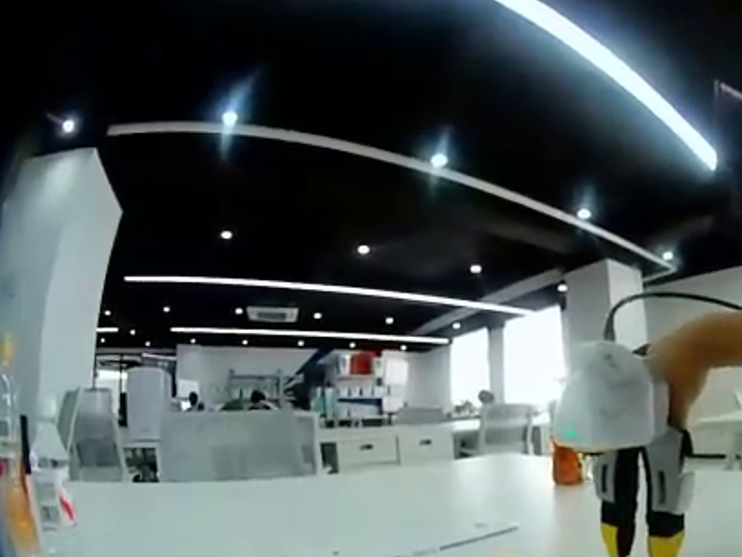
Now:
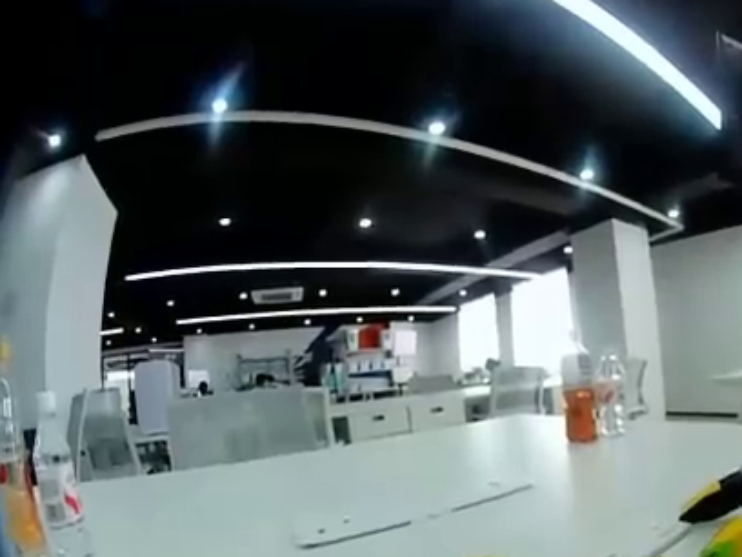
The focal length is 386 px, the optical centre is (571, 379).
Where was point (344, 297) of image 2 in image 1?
[339, 322]
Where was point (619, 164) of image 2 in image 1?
[615, 205]
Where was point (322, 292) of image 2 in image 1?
[317, 314]
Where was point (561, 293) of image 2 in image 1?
[553, 331]
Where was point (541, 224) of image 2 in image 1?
[536, 261]
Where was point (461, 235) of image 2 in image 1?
[457, 268]
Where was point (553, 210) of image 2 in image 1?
[550, 247]
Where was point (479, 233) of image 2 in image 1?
[475, 267]
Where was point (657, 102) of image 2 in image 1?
[656, 145]
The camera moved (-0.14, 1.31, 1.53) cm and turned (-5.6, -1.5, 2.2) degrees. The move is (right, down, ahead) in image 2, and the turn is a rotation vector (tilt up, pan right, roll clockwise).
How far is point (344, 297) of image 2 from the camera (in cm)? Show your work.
Same point in image 1: (339, 322)
Lens distortion: too large to triangulate
Estimated depth ≈ 549.7 cm
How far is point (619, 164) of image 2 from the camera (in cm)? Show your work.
Same point in image 1: (615, 205)
Lens distortion: too large to triangulate
Estimated depth ≈ 327.2 cm
